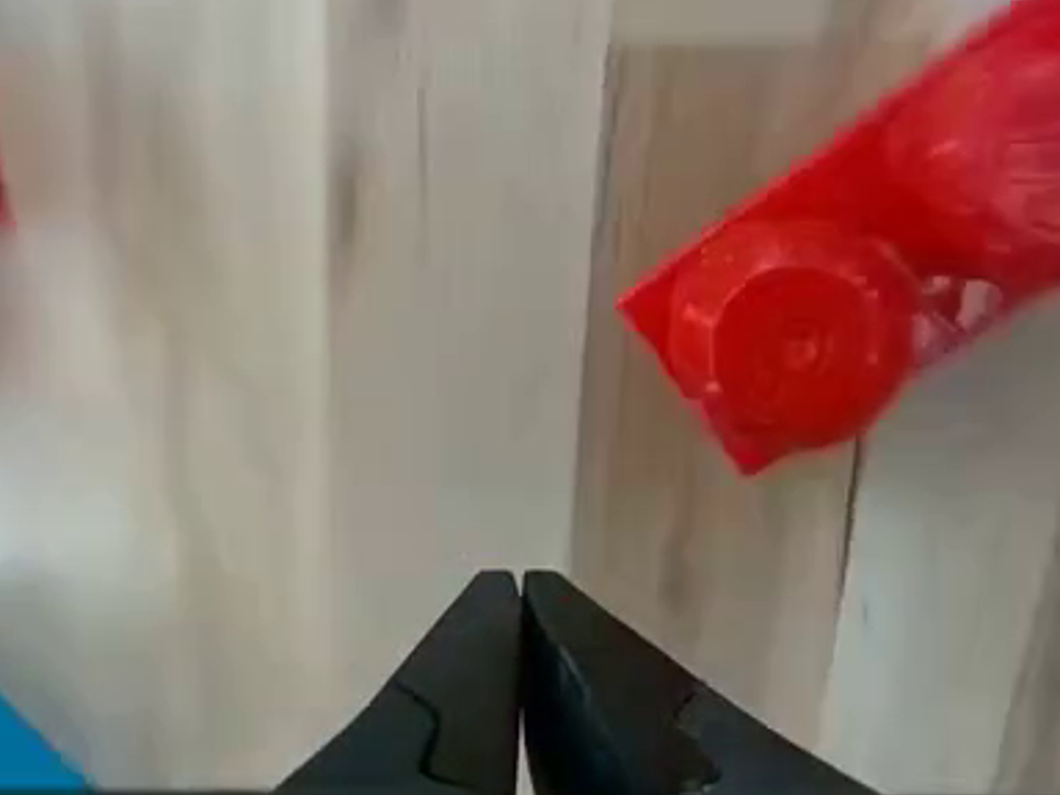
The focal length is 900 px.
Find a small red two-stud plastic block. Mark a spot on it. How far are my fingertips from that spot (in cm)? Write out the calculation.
Where the fingertips would meet: pixel (525, 617), depth ≈ 11.0 cm
Small red two-stud plastic block: pixel (1028, 164), depth ≈ 9.2 cm
Forward = object depth - fingertip depth = 9.2 - 11.0 = -1.8 cm
Right of the fingertips ≈ 5.1 cm
Down from the fingertips ≈ -5.0 cm
Distance = √(forward² + right² + down²) = √((-1.8)² + 5.1² + (-5.0)²) = 7.4 cm
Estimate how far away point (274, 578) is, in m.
0.169
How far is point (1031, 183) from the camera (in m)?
0.092
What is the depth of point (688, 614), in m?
0.149
